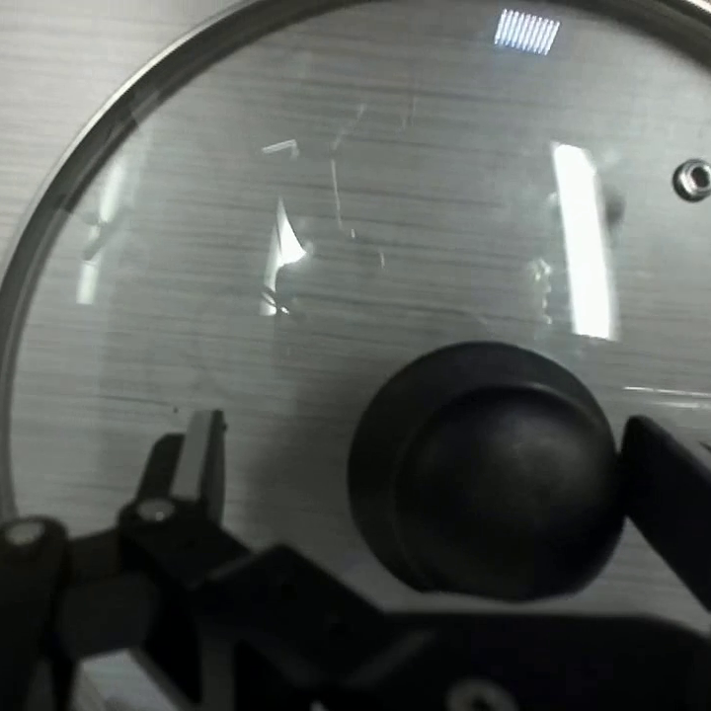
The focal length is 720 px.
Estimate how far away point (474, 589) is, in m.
0.143
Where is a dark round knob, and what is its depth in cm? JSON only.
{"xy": [481, 465], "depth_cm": 14.1}
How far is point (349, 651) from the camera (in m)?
0.082
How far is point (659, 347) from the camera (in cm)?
19.2
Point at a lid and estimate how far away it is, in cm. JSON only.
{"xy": [380, 181], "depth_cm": 19.0}
